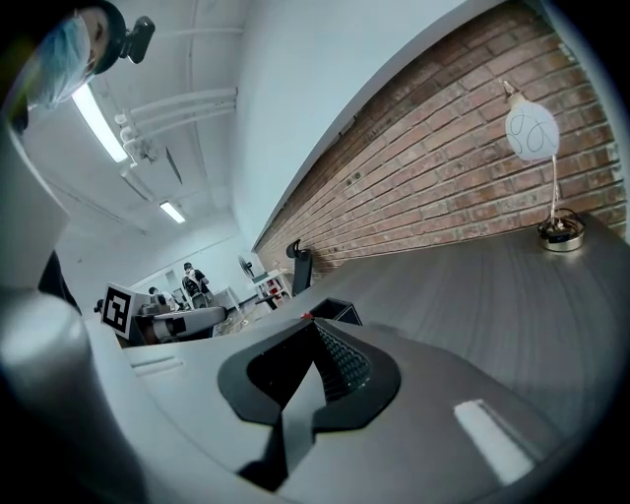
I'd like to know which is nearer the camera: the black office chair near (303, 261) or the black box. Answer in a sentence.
Comparing the black office chair near (303, 261) and the black box, the smaller distance from the camera belongs to the black box.
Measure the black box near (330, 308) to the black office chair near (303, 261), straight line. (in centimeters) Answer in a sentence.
The 3D distance between the black box near (330, 308) and the black office chair near (303, 261) comes to 99.0cm.
